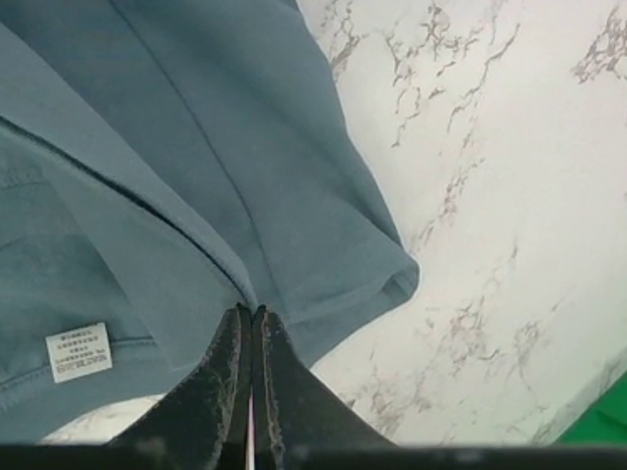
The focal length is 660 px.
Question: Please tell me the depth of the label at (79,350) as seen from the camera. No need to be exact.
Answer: 28 cm

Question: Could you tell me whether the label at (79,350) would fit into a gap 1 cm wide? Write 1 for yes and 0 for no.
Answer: 0

